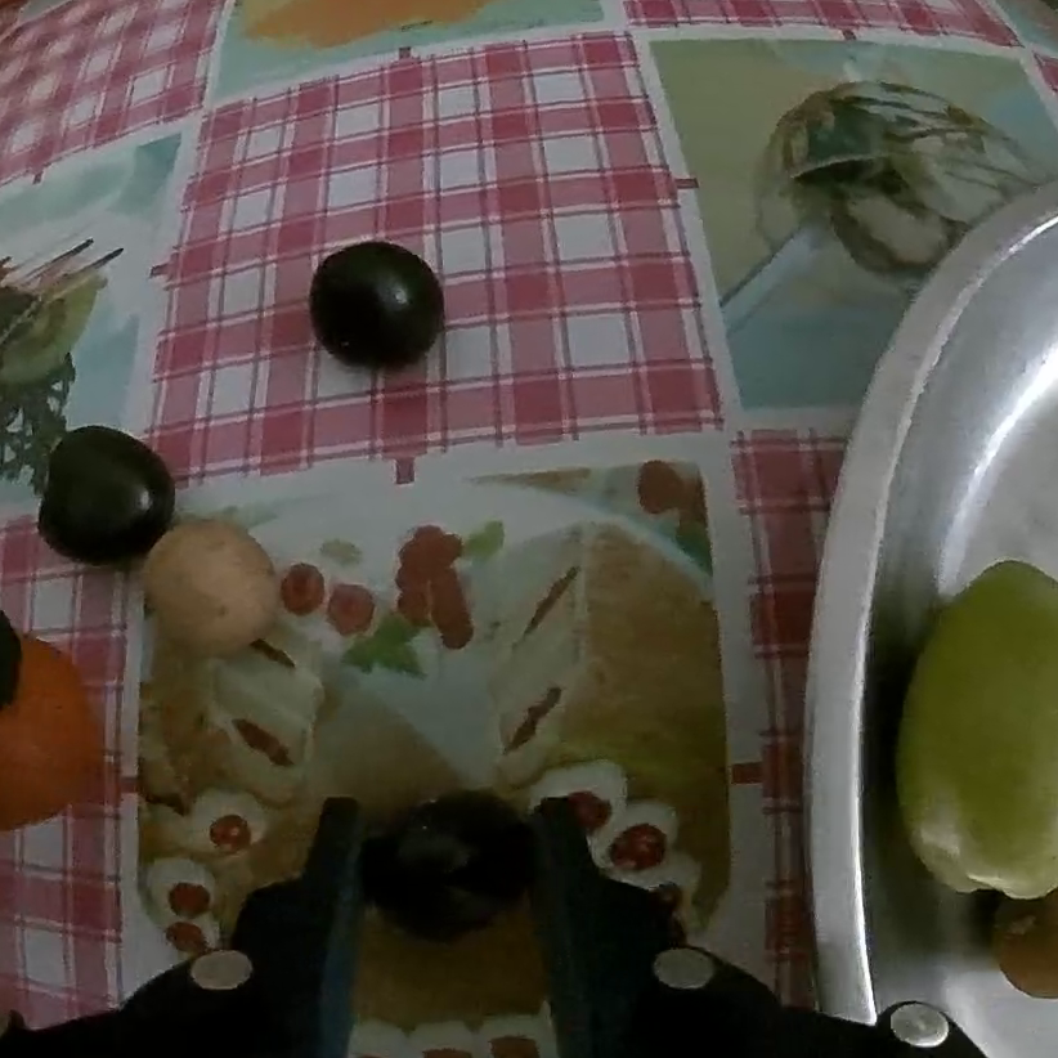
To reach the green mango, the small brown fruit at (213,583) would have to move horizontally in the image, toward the right.
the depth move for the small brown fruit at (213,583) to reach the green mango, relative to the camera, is closer
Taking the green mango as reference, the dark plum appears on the left side in the photo.
